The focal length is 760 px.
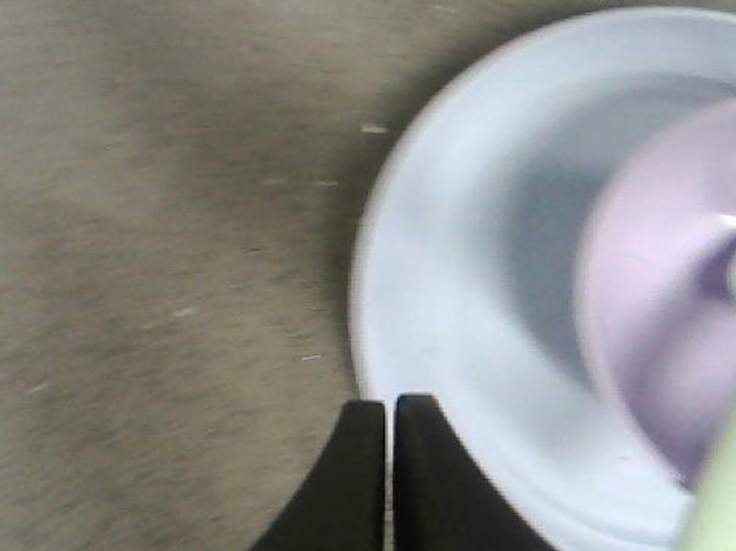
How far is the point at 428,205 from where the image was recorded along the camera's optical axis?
0.943 feet

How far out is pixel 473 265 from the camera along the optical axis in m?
0.287

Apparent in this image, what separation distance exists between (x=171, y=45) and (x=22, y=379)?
153 mm

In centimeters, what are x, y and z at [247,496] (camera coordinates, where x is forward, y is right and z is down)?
(29.7, -4.6, 8.5)

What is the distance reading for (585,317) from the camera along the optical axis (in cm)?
24.0

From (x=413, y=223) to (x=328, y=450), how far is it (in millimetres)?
192

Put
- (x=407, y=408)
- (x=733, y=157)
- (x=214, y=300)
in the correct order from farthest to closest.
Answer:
(x=214, y=300) > (x=733, y=157) > (x=407, y=408)

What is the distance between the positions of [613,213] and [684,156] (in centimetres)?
3.6

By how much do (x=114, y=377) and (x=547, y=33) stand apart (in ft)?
0.707

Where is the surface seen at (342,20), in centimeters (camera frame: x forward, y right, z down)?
(32.2, -1.1, -10.9)

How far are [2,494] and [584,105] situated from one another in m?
0.276

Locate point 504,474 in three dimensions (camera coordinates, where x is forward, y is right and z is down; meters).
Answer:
(0.272, 0.048, 0.071)

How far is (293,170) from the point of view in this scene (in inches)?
12.32

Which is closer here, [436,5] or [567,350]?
[567,350]

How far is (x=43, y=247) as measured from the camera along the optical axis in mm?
323

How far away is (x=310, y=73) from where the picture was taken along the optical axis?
1.048ft

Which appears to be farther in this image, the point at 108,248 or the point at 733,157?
the point at 108,248

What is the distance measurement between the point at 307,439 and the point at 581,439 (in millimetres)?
103

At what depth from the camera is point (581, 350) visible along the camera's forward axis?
27.6 centimetres

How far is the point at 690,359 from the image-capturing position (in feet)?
0.897

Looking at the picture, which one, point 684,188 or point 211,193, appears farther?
point 211,193

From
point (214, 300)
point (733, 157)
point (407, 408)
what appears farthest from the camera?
point (214, 300)

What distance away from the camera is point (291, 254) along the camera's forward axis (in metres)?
0.308
